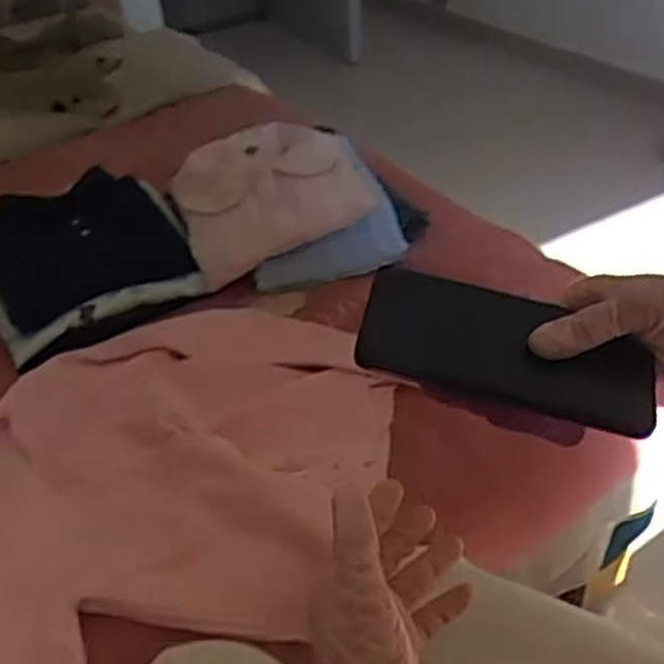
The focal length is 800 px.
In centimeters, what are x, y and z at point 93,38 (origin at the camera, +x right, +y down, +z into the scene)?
(-50.3, -62.0, 167.3)

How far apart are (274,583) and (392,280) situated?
33.8 centimetres

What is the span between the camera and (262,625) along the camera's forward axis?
670mm

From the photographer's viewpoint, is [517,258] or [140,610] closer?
[140,610]

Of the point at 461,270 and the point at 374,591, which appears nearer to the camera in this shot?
the point at 374,591

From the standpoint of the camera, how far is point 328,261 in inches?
39.75

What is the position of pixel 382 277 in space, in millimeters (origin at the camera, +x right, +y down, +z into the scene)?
(29, -32, 461)

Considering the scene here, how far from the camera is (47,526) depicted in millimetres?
719

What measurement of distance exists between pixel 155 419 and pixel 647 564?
767 millimetres

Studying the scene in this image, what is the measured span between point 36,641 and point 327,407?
344mm

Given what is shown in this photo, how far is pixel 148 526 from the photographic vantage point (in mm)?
722

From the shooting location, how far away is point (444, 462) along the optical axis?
2.572 feet

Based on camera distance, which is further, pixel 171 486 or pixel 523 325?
pixel 171 486

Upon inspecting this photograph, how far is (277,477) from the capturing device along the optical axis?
2.496ft

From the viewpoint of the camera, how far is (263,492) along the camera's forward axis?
731 mm

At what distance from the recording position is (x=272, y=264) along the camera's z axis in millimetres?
997

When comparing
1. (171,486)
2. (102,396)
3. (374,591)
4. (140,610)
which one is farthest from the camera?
(102,396)

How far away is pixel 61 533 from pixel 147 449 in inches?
4.69

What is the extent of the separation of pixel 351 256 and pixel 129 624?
0.529m

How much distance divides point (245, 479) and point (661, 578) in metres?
0.728

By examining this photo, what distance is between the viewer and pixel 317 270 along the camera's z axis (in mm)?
1010

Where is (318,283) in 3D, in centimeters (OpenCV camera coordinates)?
(-1.7, -6.2, 101.4)

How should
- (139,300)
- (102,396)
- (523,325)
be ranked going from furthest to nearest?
(139,300), (102,396), (523,325)
